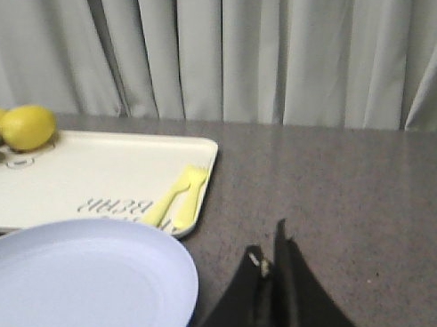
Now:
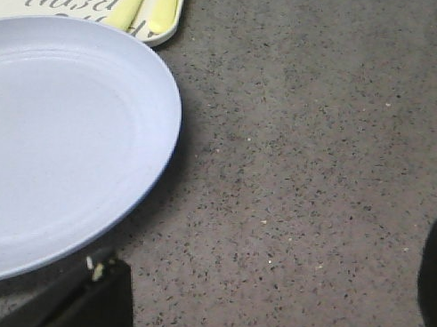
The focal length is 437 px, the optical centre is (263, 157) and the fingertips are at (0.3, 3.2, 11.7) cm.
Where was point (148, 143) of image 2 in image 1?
[169, 315]
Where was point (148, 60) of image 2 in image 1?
[172, 249]
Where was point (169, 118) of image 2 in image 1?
[188, 294]
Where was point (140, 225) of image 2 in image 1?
out of view
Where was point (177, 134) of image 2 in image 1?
[194, 306]
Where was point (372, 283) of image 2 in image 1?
out of view
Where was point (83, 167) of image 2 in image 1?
out of view
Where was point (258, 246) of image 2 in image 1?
out of view
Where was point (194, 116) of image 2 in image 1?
[207, 293]
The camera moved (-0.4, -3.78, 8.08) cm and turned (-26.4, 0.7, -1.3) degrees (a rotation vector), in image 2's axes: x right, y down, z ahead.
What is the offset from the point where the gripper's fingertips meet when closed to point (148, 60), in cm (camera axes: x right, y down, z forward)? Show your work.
Same point in image 1: (172, 249)
Lens distortion: small, but the point shifts too little to triangulate reliably
Estimated depth: about 33.5 cm
Right of the camera = (x - centre x) * depth / focal length = (148 - 263) * 33.5 / 437 = -8.8 cm
Down from the camera = (y - centre y) * depth / focal length = (60 - 157) * 33.5 / 437 = -7.4 cm
Offset = (right, down, depth) - fingertips = (-8.8, -7.4, 33.5) - (0.3, 3.2, 11.7) = (-9.1, -10.6, 21.8) cm
Is that point where the fingertips would close? no
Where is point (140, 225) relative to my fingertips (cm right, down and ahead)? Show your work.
Same point in image 1: out of view, so can't triangulate
Estimated depth: about 28.1 cm
Right of the camera = (x - centre x) * depth / focal length = (140 - 263) * 28.1 / 437 = -7.9 cm
Down from the camera = (y - centre y) * depth / focal length = (225 - 157) * 28.1 / 437 = 4.4 cm
Offset = (right, down, depth) - fingertips = (-7.9, 4.4, 28.1) - (0.3, 3.2, 11.7) = (-8.2, 1.2, 16.4) cm
Is that point where the fingertips would close? no
